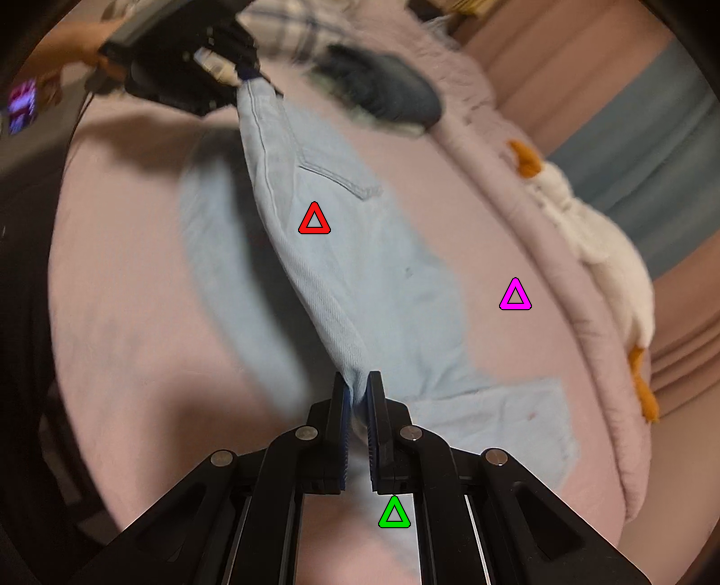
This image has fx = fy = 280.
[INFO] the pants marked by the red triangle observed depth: 0.193 metres
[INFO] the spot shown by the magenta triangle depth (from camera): 0.364 metres
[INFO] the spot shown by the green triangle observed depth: 0.156 metres
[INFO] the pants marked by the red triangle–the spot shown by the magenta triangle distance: 0.317 metres
